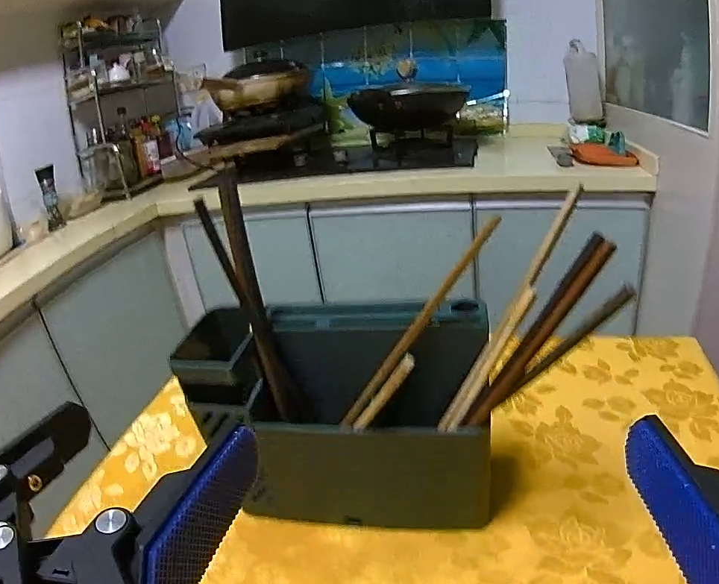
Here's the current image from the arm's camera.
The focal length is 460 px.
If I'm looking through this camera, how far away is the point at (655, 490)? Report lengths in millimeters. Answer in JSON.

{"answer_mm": 81}

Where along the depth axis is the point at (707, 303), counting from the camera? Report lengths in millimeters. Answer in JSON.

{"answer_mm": 607}

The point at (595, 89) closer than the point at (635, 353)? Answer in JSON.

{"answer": false}

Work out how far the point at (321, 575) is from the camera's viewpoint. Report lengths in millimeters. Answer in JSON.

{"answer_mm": 298}

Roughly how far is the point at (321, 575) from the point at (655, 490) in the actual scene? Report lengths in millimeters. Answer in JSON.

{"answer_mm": 290}

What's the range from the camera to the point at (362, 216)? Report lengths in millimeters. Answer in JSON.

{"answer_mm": 994}

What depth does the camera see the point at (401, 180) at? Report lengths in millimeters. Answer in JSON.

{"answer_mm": 934}

